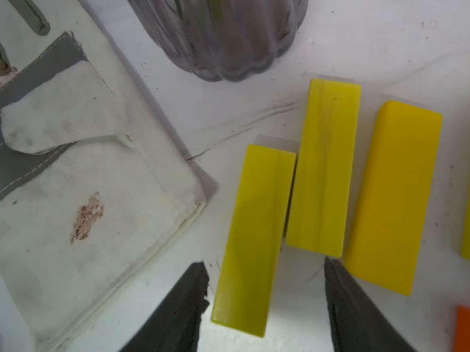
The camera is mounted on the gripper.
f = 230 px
The separation between the fingertips and the crosswise yellow block at (396, 183) measures 8.3 cm.
